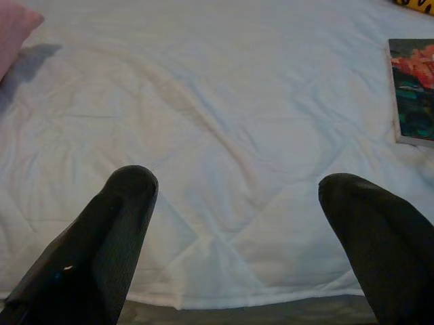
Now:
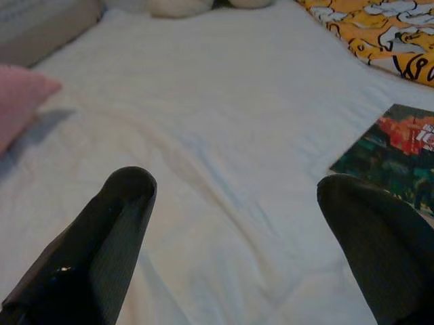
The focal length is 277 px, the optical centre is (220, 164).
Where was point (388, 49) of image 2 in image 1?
out of view
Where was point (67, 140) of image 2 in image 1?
[58, 76]
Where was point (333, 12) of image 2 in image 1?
out of view
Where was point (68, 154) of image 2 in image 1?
[61, 89]
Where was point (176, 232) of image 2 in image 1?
[172, 155]
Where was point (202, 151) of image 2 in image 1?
[192, 82]
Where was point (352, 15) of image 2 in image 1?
out of view
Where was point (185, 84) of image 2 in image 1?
[171, 15]
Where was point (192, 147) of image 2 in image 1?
[182, 78]
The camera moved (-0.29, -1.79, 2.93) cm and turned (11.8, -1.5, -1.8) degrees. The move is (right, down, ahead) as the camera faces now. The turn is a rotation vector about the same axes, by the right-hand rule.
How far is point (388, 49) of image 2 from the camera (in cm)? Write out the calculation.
Match in image 1: out of view, so can't triangulate
Depth ≈ 56.9 cm
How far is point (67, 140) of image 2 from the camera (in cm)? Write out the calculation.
Match in image 1: (58, 76)
Lens distortion: small
Without the rotation = (58, 76) rotated by (-11.8, 1.5, 1.8) degrees = (76, 132)
Shift in x = 76 - 67 = 9 px, too small to triangulate
Depth ≈ 42.2 cm
